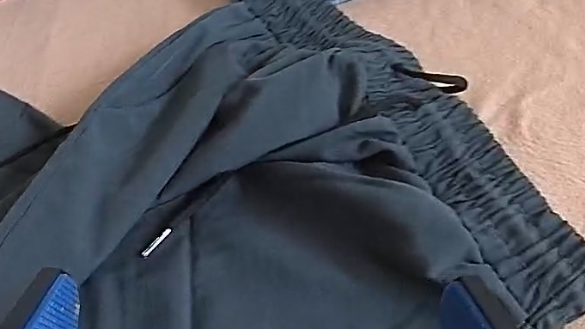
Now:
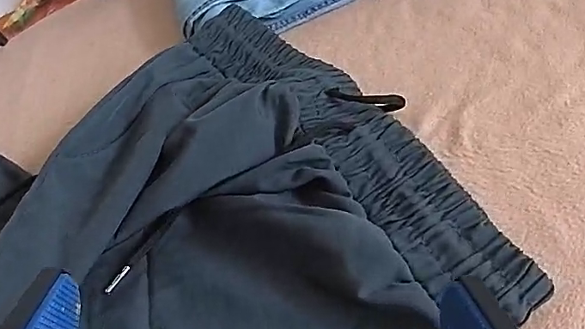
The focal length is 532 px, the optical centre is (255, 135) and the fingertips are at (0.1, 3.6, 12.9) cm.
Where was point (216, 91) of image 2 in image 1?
[272, 55]
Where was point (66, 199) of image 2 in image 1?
[108, 153]
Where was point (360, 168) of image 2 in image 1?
[427, 145]
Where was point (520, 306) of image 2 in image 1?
[584, 294]
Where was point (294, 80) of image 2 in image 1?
[359, 50]
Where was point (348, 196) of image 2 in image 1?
[414, 172]
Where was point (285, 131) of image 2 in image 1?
[351, 101]
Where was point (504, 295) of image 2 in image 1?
[571, 283]
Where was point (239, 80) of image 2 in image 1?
[294, 46]
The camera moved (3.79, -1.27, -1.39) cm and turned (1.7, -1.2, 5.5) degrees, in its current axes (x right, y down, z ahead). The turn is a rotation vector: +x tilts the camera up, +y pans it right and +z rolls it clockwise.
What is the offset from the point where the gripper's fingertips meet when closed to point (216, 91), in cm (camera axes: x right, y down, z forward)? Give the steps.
Same point in image 1: (272, 55)
Lens distortion: small
Without the rotation = (272, 55) rotated by (-1.7, 1.2, -5.5) degrees = (276, 69)
Disparity in x = 276 - 216 = 60 px
Pixels from centre = 276 - 255 = 21 px
Depth = (focal length * move right - pixels from centre * move ahead) / disparity = (532 * 3.79 - 21 * (-1.39)) / 60 = (2016.28 - (-29.19)) / 60 = 2045.47 / 60 = 34.1 cm
Right of the camera = (x - centre x) * depth / focal length = (216 - 255) * 34.1 / 532 = -2.5 cm
Down from the camera = (y - centre y) * depth / focal length = (91 - 135) * 34.1 / 532 = -2.8 cm
Offset = (right, down, depth) - fingertips = (-2.5, -2.8, 34.1) - (0.1, 3.6, 12.9) = (-2.6, -6.4, 21.2) cm
If I closed now, would that point be between the fingertips? no
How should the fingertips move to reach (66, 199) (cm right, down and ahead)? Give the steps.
Same point in image 1: (108, 153)
Lens distortion: too large to triangulate
Depth: about 30.0 cm
Right of the camera: about -11.2 cm
Down from the camera: about 3.8 cm
Offset = (right, down, depth) - fingertips = (-11.2, 3.8, 30.0) - (0.1, 3.6, 12.9) = (-11.3, 0.2, 17.1) cm
If I closed now, would that point be between the fingertips? no
